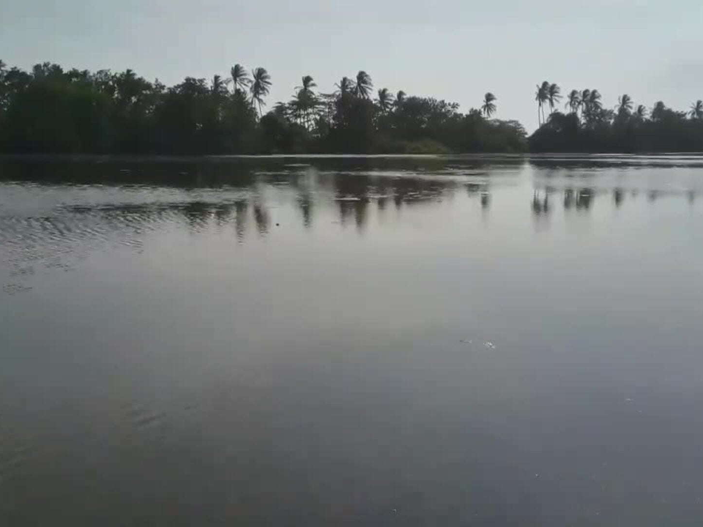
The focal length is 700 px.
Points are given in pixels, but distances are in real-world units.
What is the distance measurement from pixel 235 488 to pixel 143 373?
88.8 inches

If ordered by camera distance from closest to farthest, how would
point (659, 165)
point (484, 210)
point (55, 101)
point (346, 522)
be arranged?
point (346, 522), point (484, 210), point (659, 165), point (55, 101)

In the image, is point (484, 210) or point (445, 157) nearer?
point (484, 210)

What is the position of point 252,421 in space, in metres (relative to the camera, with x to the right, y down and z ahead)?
(-0.74, 1.19, 5.26)

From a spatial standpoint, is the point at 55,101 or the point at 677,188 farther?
the point at 55,101

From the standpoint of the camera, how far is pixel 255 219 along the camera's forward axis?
1641 centimetres

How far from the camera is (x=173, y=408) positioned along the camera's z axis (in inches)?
214

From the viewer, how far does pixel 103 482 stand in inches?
171

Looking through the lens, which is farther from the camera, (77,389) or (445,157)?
(445,157)

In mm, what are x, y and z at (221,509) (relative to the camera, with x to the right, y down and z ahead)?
(-763, 1441, 4096)

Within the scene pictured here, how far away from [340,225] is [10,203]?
9572mm

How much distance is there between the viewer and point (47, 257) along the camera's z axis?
36.9ft

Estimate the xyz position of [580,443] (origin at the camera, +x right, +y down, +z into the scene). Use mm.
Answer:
(1631, 1284, 5005)

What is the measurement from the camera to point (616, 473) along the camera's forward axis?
4600mm

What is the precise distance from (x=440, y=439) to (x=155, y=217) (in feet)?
41.7

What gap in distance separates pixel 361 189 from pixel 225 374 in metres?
19.5

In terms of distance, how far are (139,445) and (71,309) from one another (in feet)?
12.8

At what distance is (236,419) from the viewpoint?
5294mm

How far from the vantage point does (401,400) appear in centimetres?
573

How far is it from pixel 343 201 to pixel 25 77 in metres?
63.6

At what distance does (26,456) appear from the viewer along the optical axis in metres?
4.66

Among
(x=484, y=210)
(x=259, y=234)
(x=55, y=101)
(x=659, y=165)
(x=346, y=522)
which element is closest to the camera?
(x=346, y=522)

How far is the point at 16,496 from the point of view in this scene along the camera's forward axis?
4178mm
